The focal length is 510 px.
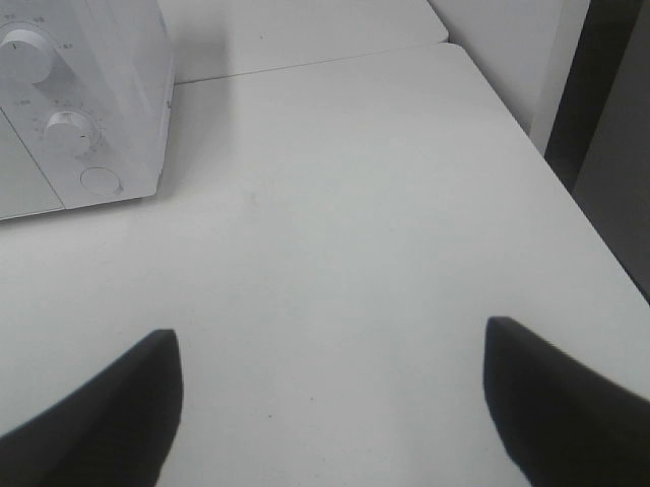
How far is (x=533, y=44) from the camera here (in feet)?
1.834

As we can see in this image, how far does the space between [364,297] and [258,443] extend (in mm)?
142

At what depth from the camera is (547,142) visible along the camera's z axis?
62.2cm

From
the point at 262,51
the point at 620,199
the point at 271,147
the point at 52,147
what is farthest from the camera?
the point at 620,199

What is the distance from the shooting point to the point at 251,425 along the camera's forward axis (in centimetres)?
36.2

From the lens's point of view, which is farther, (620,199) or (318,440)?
(620,199)

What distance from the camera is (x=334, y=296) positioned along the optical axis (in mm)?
431

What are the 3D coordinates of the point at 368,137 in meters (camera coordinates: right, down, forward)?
(0.049, -0.101, 0.580)

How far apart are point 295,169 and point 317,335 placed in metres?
0.208

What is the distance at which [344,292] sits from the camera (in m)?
0.434

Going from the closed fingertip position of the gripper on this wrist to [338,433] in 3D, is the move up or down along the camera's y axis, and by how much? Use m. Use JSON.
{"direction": "down", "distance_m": 0.113}

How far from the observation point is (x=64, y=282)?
472 mm

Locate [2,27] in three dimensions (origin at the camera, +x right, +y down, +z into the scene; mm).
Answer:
(-243, -150, 386)

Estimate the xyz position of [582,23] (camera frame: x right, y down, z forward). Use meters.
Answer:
(0.264, -0.208, 0.526)

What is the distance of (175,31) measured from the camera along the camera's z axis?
0.799 meters

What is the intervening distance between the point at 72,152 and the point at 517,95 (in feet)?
1.591

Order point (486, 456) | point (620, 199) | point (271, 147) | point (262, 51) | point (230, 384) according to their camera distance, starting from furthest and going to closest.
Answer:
point (620, 199), point (262, 51), point (271, 147), point (230, 384), point (486, 456)

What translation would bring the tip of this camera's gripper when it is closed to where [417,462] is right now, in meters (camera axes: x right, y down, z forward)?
(0.061, 0.124, 0.216)

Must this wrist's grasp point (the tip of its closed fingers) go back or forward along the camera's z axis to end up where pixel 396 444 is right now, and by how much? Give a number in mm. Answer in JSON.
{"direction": "forward", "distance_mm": 225}

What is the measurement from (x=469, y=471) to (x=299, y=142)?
14.97 inches

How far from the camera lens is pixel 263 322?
1.377ft

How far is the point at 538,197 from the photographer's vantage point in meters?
0.492

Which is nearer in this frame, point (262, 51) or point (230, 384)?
point (230, 384)

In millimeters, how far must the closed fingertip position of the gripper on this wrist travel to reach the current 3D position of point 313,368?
279

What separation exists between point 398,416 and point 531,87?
1.332 feet

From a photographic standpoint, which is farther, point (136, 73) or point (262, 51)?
point (262, 51)
